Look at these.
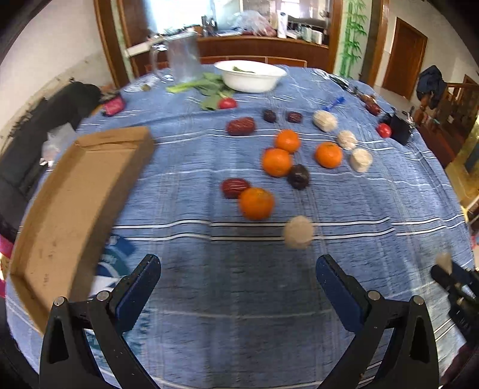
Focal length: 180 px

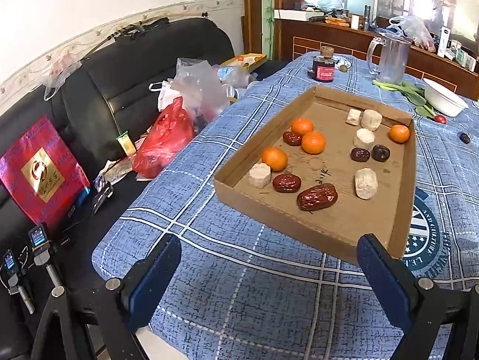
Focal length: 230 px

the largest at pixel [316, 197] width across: 2.7 centimeters.
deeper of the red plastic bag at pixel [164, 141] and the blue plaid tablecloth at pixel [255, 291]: The red plastic bag.
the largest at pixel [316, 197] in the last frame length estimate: 4.6 centimeters.
